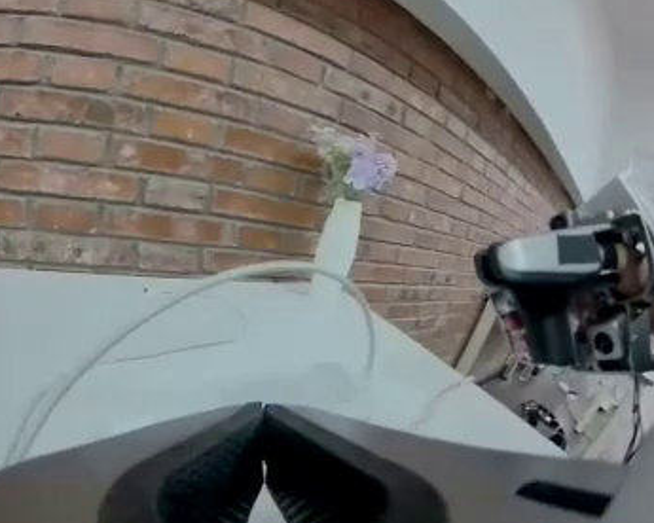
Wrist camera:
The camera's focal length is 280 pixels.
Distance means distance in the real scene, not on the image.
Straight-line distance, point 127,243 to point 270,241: 28 centimeters.
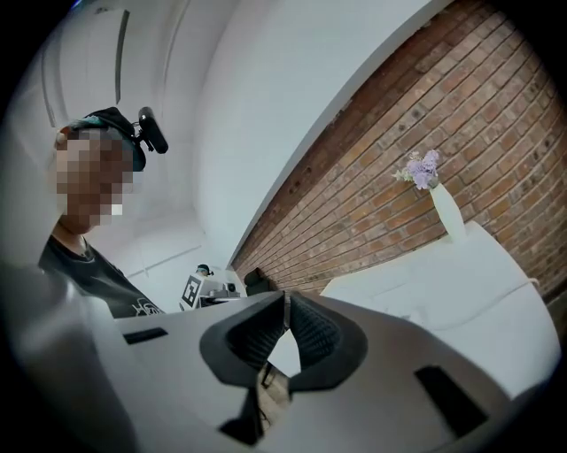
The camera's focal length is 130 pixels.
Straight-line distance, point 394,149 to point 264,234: 113 centimeters.
